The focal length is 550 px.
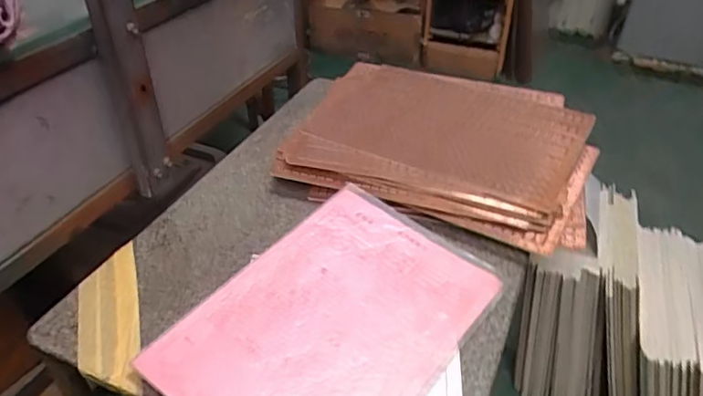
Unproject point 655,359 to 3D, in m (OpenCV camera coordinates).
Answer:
(0.462, 0.247, 0.834)

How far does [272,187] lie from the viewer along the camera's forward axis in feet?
2.250

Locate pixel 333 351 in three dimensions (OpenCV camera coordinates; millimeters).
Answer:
(-16, 138, 491)

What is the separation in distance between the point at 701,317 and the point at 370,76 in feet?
2.232

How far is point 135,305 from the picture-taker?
0.538 m

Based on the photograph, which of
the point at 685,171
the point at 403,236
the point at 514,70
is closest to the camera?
the point at 403,236

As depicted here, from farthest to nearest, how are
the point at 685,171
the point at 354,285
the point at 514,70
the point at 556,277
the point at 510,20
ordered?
the point at 514,70
the point at 510,20
the point at 685,171
the point at 556,277
the point at 354,285

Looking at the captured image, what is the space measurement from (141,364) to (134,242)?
0.184 metres

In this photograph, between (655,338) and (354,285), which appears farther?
(655,338)

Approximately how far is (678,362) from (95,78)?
877 mm

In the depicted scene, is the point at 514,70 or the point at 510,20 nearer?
the point at 510,20

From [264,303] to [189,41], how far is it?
0.283 meters

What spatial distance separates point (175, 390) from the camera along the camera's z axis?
17.81 inches

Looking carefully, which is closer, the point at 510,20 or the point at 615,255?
the point at 615,255

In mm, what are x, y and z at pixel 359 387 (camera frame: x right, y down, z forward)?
(7, 160, 463)

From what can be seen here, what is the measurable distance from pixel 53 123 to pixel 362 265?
0.322m

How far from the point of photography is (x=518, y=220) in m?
0.605

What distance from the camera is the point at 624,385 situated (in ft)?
3.099

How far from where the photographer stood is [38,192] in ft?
1.644

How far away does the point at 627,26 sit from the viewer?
2.073 meters

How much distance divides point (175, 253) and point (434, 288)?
28.3 cm

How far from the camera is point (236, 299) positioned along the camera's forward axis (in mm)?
528

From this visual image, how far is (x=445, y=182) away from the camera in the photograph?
25.21 inches
